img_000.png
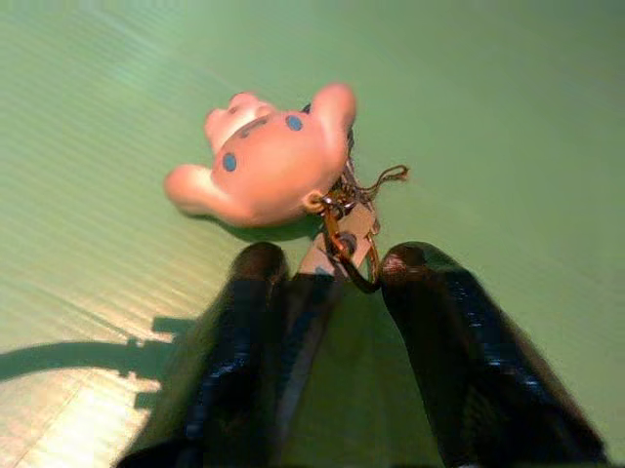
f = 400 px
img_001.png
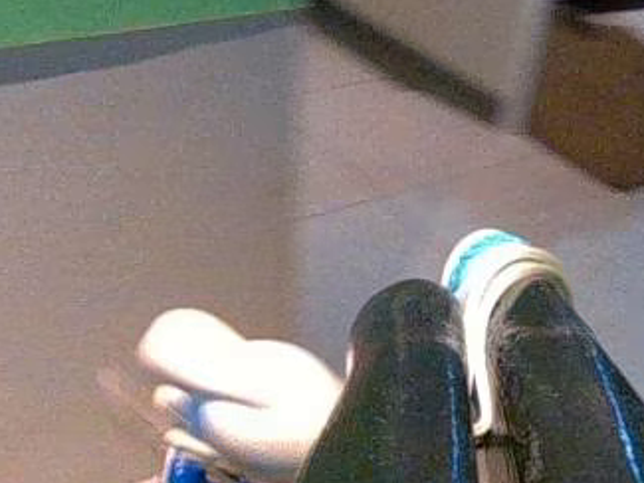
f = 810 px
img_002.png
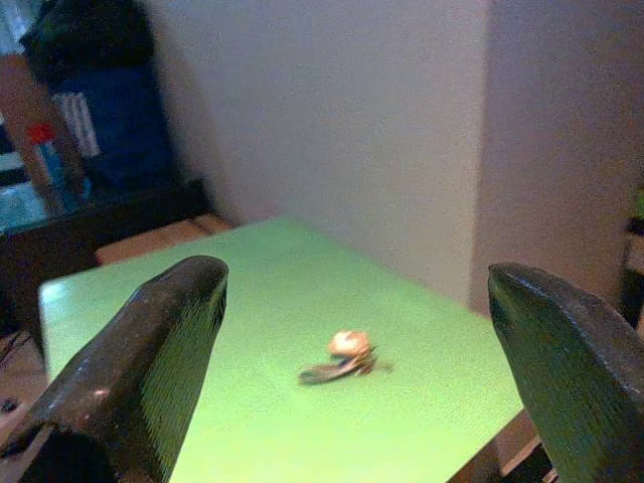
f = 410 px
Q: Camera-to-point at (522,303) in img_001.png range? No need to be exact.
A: ~85 millimetres
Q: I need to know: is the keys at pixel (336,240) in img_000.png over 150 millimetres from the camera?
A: no
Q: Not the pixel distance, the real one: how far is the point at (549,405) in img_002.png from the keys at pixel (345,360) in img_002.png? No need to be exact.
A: ~383 millimetres
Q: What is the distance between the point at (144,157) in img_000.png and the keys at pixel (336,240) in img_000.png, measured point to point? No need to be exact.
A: ~64 millimetres
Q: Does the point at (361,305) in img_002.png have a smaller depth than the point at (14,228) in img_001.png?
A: yes
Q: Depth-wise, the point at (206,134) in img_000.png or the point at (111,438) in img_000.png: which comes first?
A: the point at (111,438) in img_000.png
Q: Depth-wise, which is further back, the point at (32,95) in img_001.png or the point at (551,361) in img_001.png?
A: the point at (32,95) in img_001.png
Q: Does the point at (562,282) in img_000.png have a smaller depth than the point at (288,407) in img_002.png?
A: yes
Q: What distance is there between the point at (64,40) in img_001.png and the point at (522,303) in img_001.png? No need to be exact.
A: ~612 millimetres
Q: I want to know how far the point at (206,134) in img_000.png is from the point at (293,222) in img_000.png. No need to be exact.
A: ~40 millimetres
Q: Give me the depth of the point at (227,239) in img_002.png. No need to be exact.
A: ~774 millimetres
